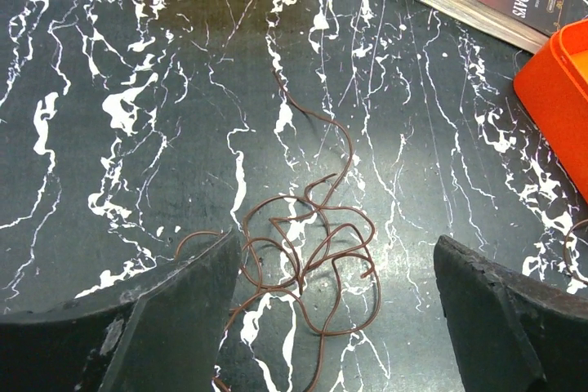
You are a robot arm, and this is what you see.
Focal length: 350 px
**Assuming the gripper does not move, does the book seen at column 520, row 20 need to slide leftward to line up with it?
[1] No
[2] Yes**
2

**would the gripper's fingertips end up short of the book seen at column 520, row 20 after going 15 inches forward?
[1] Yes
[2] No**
2

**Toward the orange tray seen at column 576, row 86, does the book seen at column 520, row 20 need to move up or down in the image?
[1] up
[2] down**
2

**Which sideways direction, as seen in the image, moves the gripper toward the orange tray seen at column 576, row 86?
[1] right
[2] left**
1

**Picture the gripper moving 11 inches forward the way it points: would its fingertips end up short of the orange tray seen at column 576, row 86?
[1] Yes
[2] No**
2

